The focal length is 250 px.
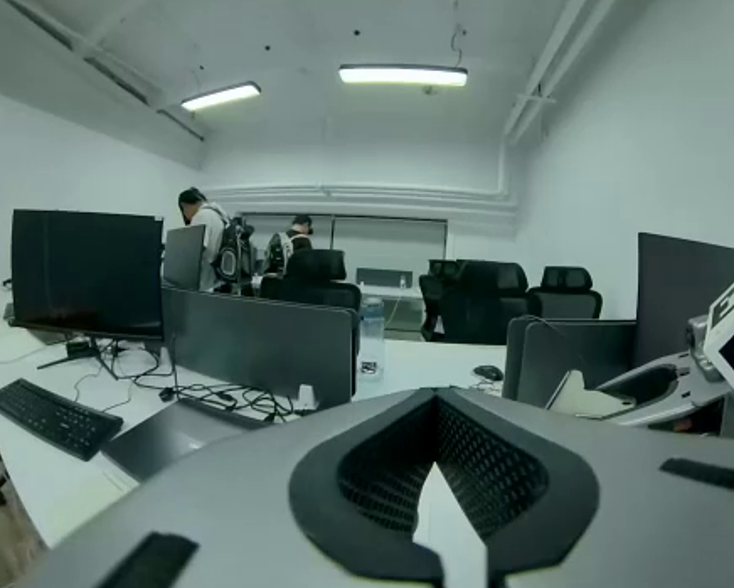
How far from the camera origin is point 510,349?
550 millimetres

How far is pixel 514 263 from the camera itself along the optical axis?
3.665 feet

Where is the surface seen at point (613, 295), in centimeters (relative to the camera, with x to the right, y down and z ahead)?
(162.4, 6.4, 120.4)

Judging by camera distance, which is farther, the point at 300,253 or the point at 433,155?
the point at 433,155

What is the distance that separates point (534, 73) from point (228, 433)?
9.238 feet

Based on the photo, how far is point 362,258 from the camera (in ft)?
12.94

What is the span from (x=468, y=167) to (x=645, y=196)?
7.769 ft

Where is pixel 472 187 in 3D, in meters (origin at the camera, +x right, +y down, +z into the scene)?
(1.343, -1.393, 2.926)

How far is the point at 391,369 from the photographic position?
0.90 m

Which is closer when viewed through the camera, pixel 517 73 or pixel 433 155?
pixel 517 73

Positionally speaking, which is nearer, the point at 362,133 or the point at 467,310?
the point at 467,310

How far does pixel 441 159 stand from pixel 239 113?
336.6cm

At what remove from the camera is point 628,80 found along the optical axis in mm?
734

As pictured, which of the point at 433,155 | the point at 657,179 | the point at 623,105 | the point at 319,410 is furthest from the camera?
the point at 433,155

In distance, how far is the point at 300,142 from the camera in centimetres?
354.2

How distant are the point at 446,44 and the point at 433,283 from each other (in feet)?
8.18

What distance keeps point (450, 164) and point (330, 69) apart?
1956mm

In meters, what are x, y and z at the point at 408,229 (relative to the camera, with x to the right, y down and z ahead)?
(0.603, -0.965, 3.708)

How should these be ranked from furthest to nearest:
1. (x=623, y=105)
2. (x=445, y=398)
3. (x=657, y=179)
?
(x=623, y=105) → (x=657, y=179) → (x=445, y=398)

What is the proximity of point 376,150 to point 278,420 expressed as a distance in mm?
3516

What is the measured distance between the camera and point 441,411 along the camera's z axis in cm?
10.1

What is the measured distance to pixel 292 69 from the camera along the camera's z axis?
2.49m

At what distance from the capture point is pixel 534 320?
50.6 cm
